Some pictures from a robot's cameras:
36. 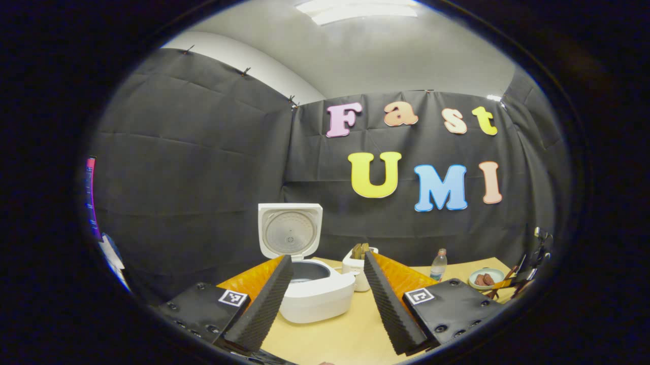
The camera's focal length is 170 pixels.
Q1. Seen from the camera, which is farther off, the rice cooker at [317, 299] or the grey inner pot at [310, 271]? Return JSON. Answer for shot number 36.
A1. {"value": "grey inner pot"}

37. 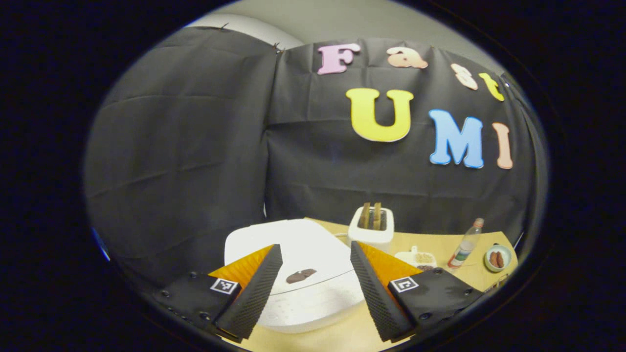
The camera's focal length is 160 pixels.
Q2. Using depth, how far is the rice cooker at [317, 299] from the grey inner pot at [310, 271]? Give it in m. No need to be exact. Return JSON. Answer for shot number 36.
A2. {"value_m": 0.33}

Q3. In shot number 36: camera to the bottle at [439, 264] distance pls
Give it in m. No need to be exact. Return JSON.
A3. {"value_m": 0.42}

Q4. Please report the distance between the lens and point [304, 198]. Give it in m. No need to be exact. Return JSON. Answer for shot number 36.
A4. {"value_m": 1.17}

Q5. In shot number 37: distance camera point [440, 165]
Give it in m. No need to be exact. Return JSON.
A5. {"value_m": 0.59}

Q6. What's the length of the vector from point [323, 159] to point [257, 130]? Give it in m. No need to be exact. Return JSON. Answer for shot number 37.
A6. {"value_m": 0.48}

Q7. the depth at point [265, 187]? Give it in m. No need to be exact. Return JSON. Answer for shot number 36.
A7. {"value_m": 1.15}

